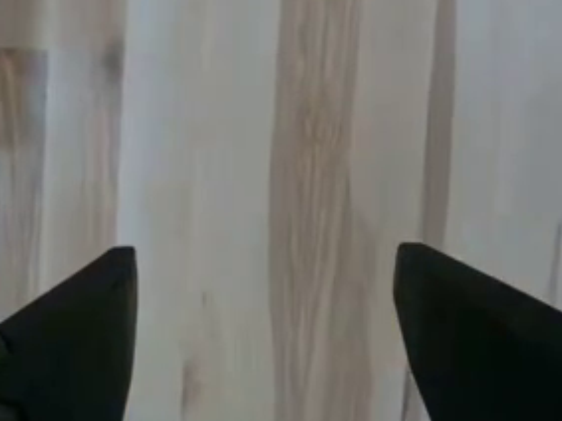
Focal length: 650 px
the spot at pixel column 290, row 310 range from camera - 15.5 in
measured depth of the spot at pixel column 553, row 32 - 15.4 in
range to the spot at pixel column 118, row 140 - 14.4 in
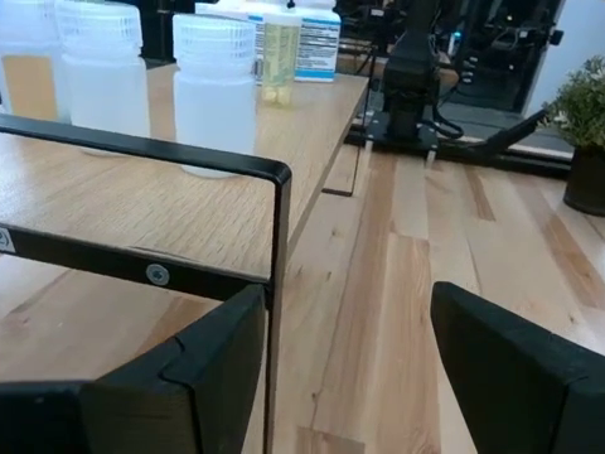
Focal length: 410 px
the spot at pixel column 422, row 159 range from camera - 27.4 in
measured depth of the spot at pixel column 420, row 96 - 26.5 in
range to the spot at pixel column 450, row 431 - 9.6 in
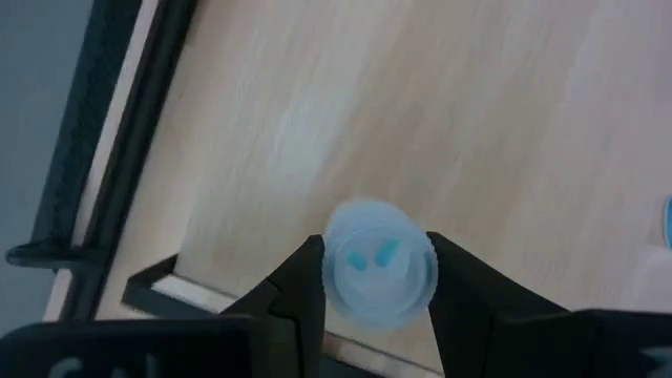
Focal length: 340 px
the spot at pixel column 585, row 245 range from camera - 5.9 in
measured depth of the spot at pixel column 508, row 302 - 2.5 in
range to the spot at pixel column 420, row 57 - 5.8 in
